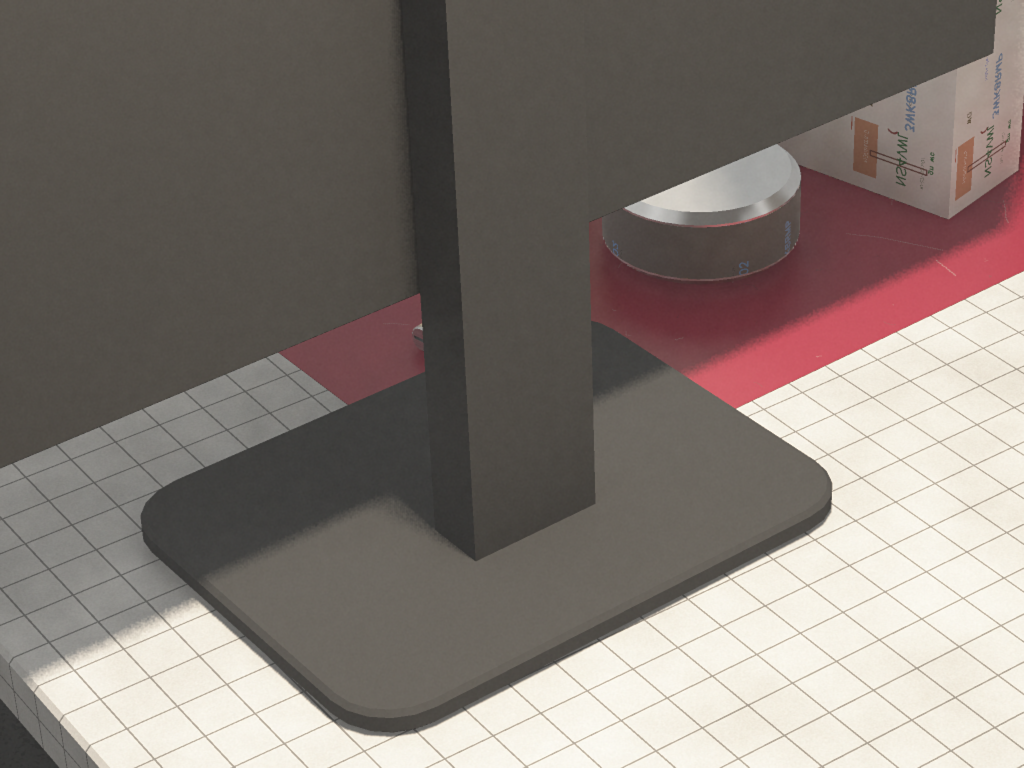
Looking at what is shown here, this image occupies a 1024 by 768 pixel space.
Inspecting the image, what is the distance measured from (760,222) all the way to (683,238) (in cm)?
3.3

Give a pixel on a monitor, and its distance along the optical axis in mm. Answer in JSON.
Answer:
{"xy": [373, 195], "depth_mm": 936}

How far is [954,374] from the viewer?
111.4cm

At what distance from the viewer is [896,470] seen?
1.061m

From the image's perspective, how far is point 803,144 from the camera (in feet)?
4.106

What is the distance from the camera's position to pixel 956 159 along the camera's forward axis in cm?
120.0

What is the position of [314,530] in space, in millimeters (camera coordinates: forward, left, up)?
(1024, 72, -54)

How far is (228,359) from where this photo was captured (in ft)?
3.043

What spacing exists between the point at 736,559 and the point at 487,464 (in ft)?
0.322

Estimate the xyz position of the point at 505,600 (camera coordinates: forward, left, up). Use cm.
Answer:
(98.5, 0.2, -7.6)

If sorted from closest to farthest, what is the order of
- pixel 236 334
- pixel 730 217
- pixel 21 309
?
1. pixel 21 309
2. pixel 236 334
3. pixel 730 217

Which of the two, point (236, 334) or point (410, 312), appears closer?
point (236, 334)

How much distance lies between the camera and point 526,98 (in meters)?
0.923

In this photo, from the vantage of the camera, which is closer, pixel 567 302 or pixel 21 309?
pixel 21 309

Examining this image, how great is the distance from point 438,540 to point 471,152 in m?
0.166

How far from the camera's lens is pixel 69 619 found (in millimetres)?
1002

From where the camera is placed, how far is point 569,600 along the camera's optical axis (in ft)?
3.229

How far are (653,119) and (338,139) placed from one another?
139 millimetres
